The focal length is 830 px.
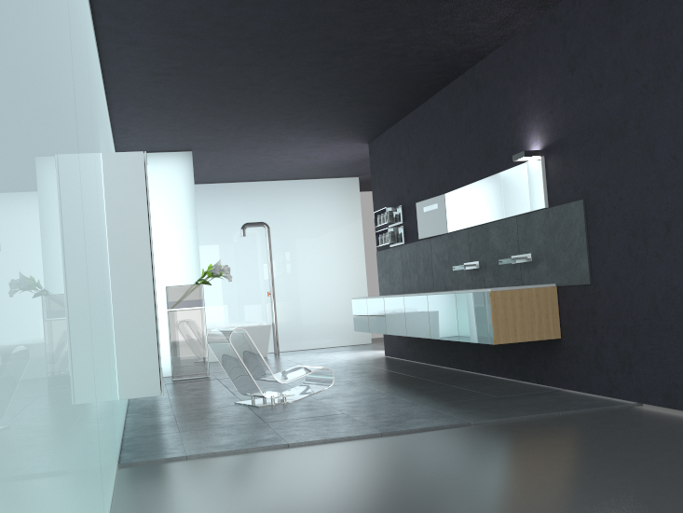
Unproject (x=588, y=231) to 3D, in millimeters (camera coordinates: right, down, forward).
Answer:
(2317, -231, 7784)

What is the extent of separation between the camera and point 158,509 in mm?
4727

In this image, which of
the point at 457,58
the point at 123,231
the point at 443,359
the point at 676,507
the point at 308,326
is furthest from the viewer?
the point at 308,326

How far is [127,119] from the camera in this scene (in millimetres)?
11464

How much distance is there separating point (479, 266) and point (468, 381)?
1.47 meters

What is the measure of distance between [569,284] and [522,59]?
2.51m

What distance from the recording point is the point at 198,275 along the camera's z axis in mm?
13943

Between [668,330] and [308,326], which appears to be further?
[308,326]

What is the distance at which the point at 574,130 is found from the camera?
7928 millimetres

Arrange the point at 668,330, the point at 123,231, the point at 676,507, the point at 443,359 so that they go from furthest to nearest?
the point at 443,359 > the point at 123,231 > the point at 668,330 > the point at 676,507

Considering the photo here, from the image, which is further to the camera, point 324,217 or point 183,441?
point 324,217

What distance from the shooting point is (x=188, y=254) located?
13.9m

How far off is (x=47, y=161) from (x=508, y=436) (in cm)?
447

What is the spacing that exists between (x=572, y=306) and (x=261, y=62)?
14.0 ft

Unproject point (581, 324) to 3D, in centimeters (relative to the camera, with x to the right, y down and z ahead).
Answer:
(232, 65, 800)

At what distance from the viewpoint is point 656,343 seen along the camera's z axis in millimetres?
6856

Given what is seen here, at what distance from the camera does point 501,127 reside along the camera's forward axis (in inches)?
373

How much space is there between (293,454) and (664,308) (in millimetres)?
3223

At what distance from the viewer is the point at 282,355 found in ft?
55.3

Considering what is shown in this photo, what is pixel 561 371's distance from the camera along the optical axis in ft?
27.7

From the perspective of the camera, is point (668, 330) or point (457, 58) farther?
point (457, 58)

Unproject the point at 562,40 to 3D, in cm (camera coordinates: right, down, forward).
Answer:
(213, -208, 805)

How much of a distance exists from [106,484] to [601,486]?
2.74m
